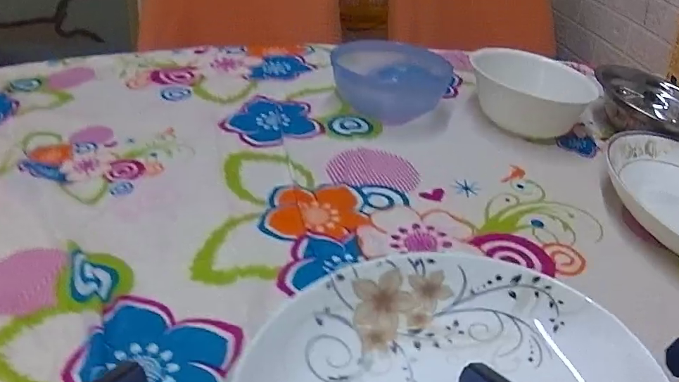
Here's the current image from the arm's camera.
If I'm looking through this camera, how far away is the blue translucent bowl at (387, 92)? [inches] 14.6 in
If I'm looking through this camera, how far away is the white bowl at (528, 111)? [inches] 14.7 in
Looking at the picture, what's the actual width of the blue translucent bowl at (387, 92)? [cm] 8.6 cm
